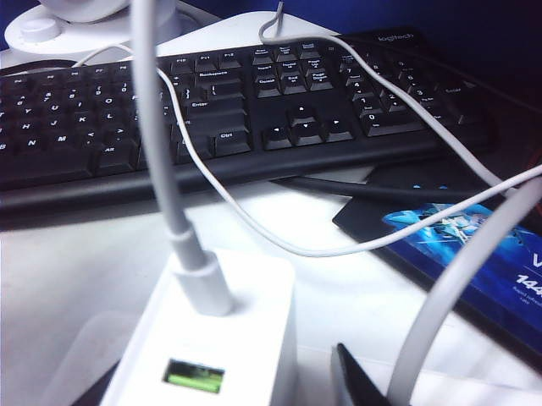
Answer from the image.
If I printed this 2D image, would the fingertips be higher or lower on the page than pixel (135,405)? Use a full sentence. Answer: In the 2D image, the fingertips appear higher than pixel (135,405).
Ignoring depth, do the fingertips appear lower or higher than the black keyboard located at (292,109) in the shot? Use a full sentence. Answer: In the shot, the fingertips appear lower than the black keyboard located at (292,109).
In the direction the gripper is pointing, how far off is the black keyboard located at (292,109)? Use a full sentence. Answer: To be level with the black keyboard located at (292,109), the gripper must still advance 19.0cm.
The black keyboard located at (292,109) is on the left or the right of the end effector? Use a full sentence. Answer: To reach the black keyboard located at (292,109), the hand has to go right.
